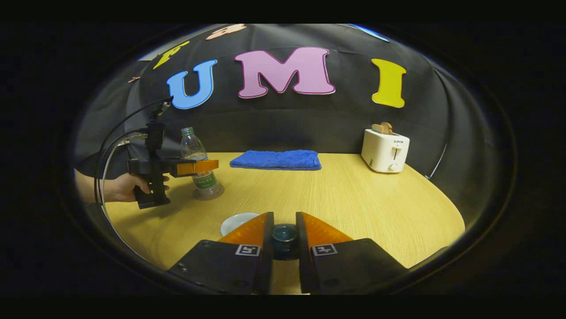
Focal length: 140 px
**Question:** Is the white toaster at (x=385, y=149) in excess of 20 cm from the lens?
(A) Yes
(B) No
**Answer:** (A) Yes

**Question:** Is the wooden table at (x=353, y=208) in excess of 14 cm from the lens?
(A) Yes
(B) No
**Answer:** (A) Yes

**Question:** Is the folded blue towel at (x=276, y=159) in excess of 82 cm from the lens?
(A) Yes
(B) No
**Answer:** (B) No

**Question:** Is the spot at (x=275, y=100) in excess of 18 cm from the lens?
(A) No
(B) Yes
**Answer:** (B) Yes

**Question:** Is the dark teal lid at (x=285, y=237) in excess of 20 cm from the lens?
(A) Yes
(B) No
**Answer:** (B) No

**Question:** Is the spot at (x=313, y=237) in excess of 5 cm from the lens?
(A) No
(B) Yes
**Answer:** (B) Yes

